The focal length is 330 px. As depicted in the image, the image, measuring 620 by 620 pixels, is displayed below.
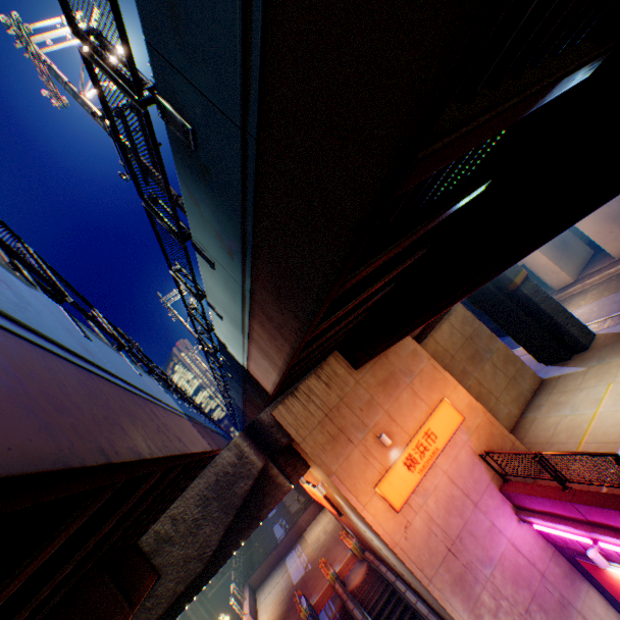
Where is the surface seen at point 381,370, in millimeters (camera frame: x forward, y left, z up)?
(13280, -2913, -2458)

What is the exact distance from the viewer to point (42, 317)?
9.92ft

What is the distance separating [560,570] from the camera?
38.4 feet

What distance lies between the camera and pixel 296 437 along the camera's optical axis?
11.7 meters

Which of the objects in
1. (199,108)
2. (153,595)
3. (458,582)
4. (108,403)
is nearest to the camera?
(199,108)

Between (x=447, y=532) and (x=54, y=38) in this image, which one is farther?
(x=447, y=532)

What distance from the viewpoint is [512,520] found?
1203 cm

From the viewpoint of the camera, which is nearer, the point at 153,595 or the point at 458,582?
the point at 153,595

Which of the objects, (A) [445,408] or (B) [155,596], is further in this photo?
(A) [445,408]

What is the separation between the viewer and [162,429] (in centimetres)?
444

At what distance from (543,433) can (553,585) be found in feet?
17.6

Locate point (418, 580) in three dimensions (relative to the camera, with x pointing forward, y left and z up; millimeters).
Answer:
(11144, -3672, -9158)

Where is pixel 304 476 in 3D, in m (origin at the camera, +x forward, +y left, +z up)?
(19.18, 0.33, -9.77)

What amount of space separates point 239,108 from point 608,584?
16591 mm

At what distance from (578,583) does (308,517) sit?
2070 centimetres

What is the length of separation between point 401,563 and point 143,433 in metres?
12.4

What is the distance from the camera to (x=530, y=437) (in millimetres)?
14787

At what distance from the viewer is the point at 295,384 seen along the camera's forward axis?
12.8 m

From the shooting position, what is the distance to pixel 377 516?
36.9 ft

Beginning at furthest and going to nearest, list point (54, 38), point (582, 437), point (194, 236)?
point (582, 437) → point (54, 38) → point (194, 236)

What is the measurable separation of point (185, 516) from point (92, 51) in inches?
469

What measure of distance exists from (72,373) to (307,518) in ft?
101

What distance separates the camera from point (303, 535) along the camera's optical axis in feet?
88.5
